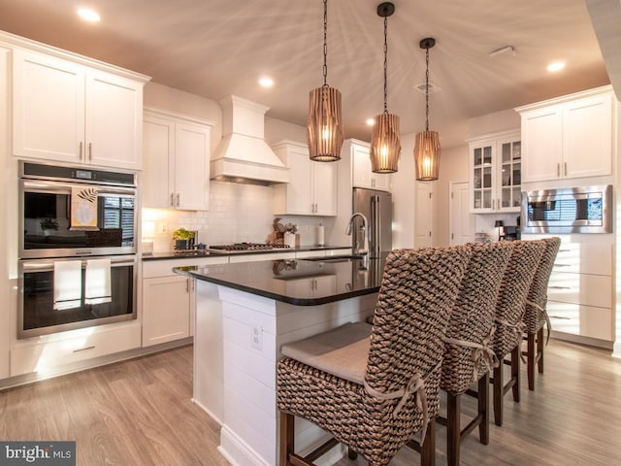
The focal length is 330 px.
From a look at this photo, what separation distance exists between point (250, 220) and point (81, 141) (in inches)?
88.0

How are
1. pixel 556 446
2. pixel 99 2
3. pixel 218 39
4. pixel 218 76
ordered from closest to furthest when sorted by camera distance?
pixel 556 446 < pixel 99 2 < pixel 218 39 < pixel 218 76

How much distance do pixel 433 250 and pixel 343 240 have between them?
4226mm

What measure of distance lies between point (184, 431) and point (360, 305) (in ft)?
4.07

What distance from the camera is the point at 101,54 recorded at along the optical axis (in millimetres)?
3152

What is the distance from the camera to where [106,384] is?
97.3 inches

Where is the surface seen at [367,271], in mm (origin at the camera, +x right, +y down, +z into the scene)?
(335, 226, 1942)

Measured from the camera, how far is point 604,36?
69.2 inches

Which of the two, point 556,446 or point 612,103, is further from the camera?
point 612,103

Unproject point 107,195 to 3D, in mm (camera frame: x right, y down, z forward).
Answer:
(-1731, -318, 2805)

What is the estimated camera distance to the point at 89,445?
1.77 meters

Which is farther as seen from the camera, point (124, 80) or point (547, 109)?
point (547, 109)

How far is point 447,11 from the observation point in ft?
8.17

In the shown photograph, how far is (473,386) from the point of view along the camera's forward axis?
8.04 feet

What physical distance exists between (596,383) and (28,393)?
4.20 meters

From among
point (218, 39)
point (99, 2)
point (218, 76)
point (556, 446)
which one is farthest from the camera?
point (218, 76)

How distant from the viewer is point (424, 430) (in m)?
1.17

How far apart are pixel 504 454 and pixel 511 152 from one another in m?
3.87

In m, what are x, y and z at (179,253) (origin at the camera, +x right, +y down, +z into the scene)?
(-1.35, 0.22, 3.40)

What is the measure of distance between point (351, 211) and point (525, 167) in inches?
90.8

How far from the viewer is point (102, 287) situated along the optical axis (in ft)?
9.02

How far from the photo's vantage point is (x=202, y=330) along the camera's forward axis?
2.06m

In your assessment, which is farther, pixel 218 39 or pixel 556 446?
pixel 218 39
